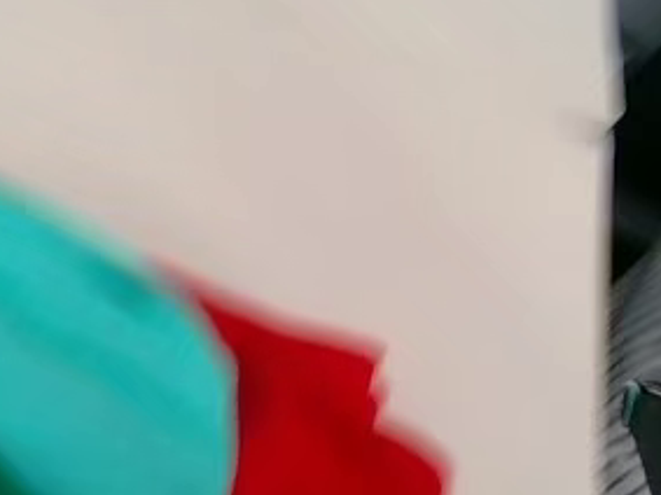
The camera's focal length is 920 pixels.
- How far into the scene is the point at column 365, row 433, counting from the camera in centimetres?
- Somewhere near 19.7 cm.
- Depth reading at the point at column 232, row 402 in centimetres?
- Maybe 18.9 cm.
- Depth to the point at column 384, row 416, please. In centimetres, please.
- The depth is 20.6 cm.
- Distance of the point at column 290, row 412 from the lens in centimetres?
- Estimated at 19.3 cm.
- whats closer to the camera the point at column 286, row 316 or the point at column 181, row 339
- The point at column 181, row 339 is in front.
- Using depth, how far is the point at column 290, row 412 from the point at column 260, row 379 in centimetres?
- Around 1.0 cm.
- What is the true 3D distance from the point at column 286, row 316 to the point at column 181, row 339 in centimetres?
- Somewhere around 3.4 cm.
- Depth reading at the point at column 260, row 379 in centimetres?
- Somewhere near 19.5 cm.
